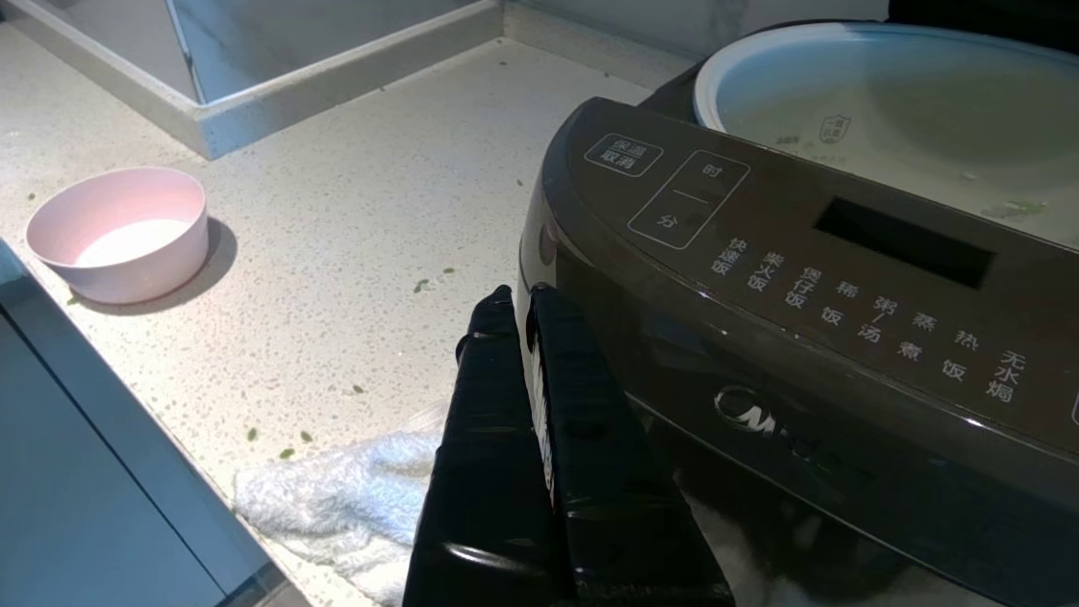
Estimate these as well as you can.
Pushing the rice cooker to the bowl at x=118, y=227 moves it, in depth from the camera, farther
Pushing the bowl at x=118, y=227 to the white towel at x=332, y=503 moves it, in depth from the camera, closer
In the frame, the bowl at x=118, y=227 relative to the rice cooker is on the left.
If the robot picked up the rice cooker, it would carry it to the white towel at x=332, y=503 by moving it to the left in the frame.
